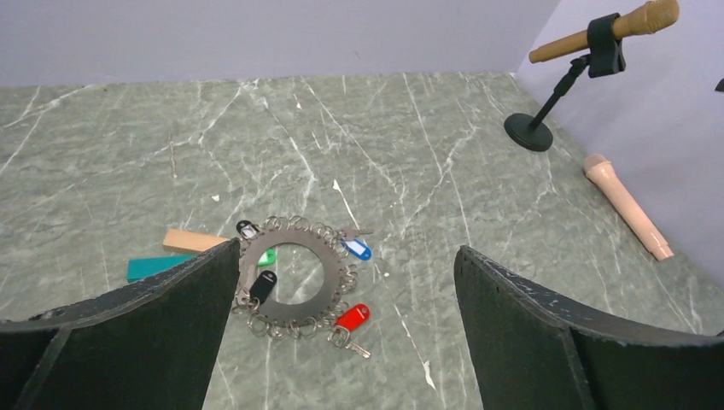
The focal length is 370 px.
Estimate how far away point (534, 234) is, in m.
0.62
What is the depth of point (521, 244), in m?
0.60
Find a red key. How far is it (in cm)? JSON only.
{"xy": [355, 316], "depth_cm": 44.9}
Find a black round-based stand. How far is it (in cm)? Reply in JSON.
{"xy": [534, 138], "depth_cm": 77.7}
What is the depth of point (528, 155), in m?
0.76
